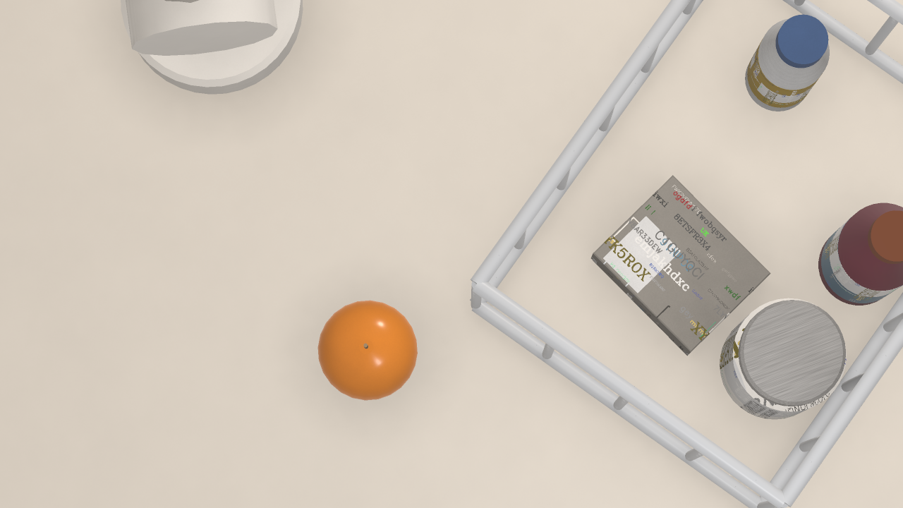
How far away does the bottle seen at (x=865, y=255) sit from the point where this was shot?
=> 1.65 m.
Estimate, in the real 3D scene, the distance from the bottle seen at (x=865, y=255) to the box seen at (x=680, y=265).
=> 0.14 m.
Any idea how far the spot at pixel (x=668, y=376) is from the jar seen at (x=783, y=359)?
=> 0.13 m.
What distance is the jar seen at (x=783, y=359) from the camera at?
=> 1.66 m.
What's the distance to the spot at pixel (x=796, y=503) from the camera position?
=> 1.77 m.
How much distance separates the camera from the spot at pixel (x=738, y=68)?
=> 1.80 m.
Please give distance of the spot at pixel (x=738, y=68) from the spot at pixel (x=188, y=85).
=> 0.35 m.
